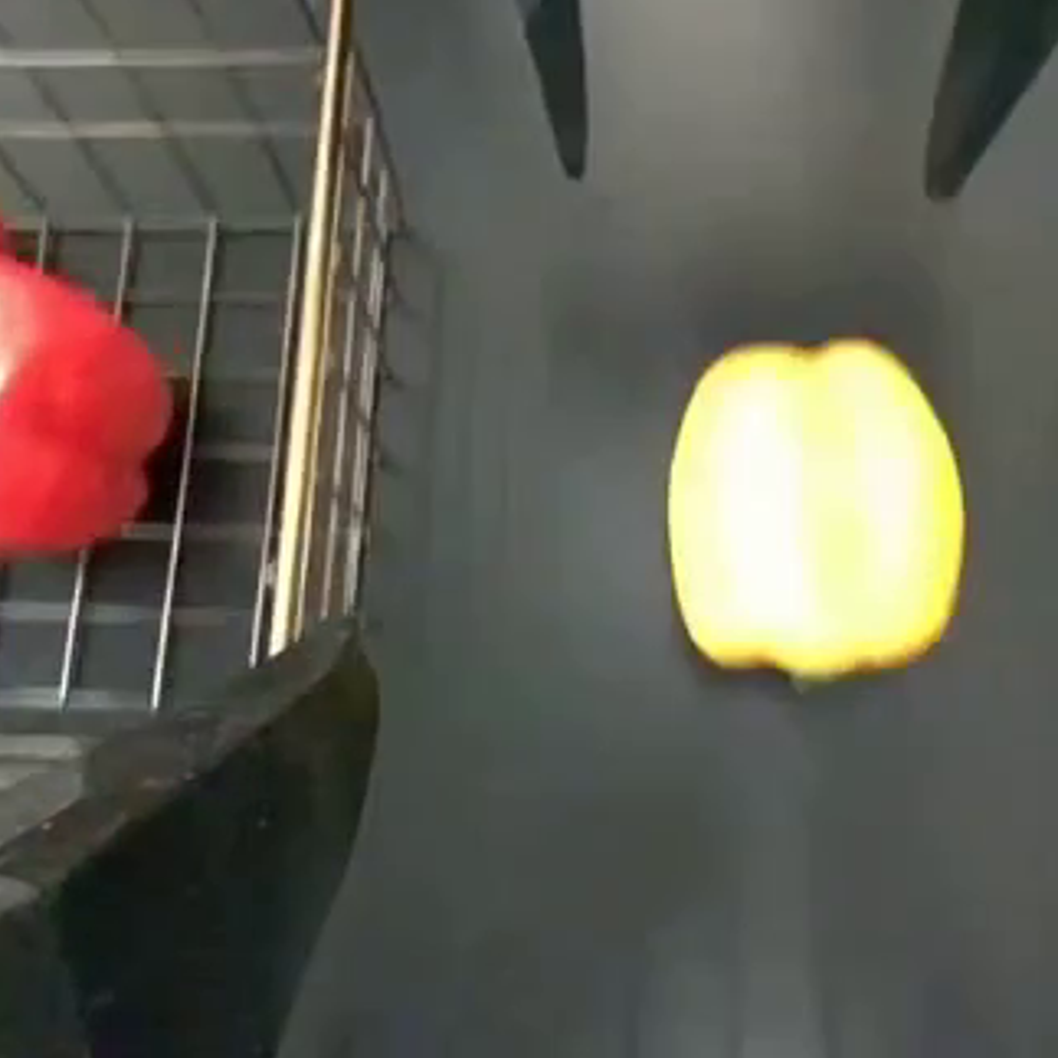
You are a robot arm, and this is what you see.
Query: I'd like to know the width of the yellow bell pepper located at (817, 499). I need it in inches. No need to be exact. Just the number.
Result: 3
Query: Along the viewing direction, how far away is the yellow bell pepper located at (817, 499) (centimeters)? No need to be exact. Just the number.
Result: 25
